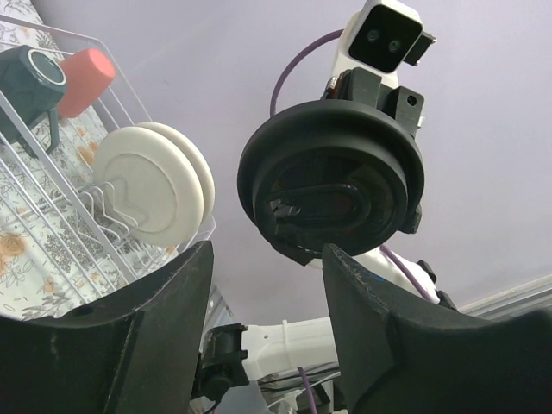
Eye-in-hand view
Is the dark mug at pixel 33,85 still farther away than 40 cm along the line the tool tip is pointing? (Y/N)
N

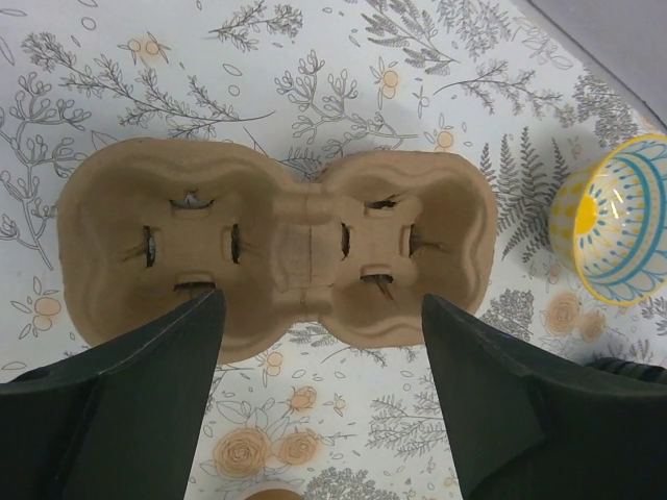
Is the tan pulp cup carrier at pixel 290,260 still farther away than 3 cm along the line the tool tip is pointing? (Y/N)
Y

